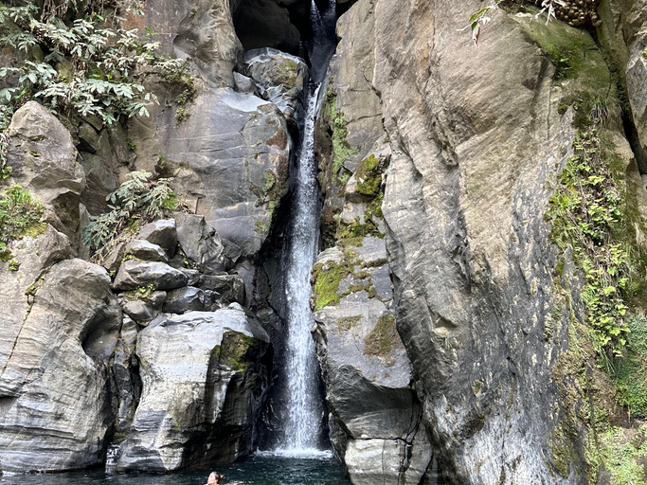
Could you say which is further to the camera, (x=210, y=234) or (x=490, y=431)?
(x=210, y=234)

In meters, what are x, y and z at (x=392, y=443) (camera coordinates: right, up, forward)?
(1.24, -3.63, 9.63)

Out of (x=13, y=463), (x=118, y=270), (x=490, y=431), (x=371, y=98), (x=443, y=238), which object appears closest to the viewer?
(x=490, y=431)

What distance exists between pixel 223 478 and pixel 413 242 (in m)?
5.49

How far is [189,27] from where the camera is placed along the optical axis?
58.6 feet

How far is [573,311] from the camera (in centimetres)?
552

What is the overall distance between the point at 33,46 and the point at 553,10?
1347 cm

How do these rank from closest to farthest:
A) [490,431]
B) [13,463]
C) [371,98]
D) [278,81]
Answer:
[490,431] < [13,463] < [371,98] < [278,81]

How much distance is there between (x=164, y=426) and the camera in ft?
35.7

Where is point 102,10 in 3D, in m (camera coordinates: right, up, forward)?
(-7.11, 7.46, 17.09)

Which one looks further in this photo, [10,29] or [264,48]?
[264,48]

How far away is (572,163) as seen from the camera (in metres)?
6.16

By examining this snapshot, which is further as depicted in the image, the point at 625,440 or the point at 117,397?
the point at 117,397

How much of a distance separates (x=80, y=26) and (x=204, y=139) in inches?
182

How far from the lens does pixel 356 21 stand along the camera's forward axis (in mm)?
16781

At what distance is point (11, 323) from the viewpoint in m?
10.9

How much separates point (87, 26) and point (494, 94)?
1264 cm

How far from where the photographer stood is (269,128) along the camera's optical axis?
1684 centimetres

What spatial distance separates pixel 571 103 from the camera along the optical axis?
6.62 m

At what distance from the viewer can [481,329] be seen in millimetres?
7166

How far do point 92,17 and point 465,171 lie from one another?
13522 millimetres

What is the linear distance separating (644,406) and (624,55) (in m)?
4.18

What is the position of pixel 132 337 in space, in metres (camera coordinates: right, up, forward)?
(-4.44, -2.21, 12.32)
